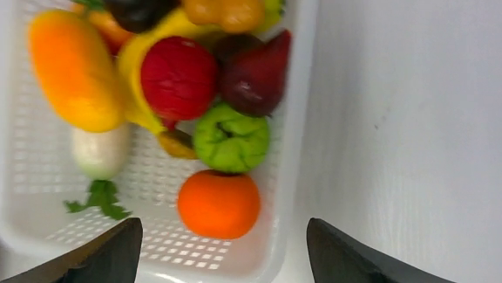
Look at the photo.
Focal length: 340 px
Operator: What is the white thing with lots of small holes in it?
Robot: a plastic basket
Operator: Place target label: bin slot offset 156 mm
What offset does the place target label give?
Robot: The label gives an offset of 156 mm.
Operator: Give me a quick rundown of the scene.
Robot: A white perforated basket holding colorful, toy-looking fruits and vegetables sits on a pale surface. The right side of the surface is empty, and two dark gripper fingers show at the bottom edge.
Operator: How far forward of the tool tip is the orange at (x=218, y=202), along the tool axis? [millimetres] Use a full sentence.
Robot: The orange at (x=218, y=202) lies ahead of the gripper tips, along the gripper axis, by 88 mm.
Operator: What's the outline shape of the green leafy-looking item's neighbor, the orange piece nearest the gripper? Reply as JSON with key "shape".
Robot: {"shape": "round"}
